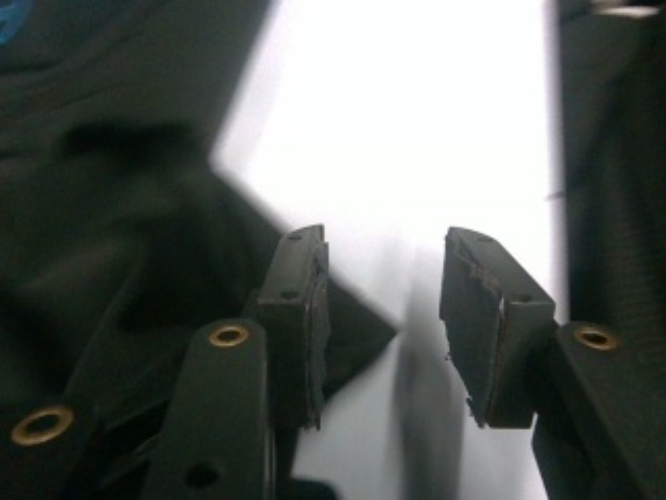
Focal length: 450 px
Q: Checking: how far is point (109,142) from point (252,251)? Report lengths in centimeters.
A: 7.7 centimetres
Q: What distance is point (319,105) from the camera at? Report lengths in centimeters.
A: 15.8 centimetres
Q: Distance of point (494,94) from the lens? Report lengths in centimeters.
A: 14.9 centimetres
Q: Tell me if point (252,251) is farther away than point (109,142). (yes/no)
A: No
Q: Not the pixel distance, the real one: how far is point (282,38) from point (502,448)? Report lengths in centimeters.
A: 15.8 centimetres
